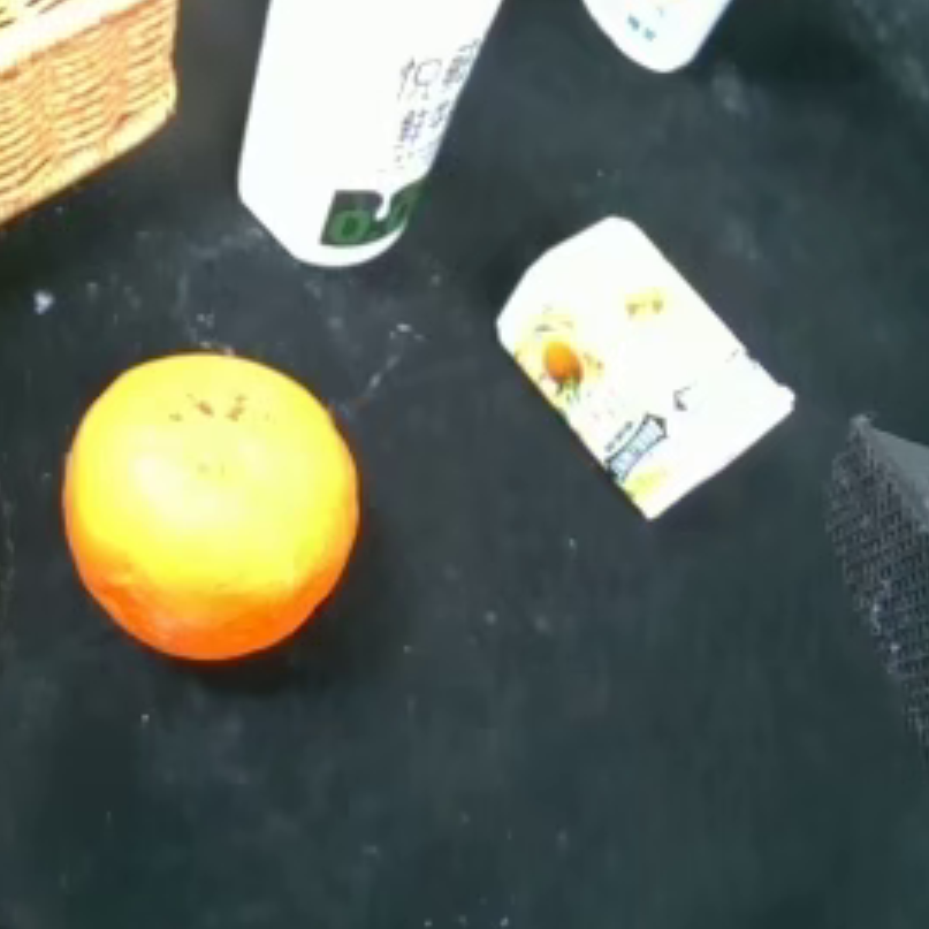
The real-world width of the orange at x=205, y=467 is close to 6.7cm.
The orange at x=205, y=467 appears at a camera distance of 24.8cm.
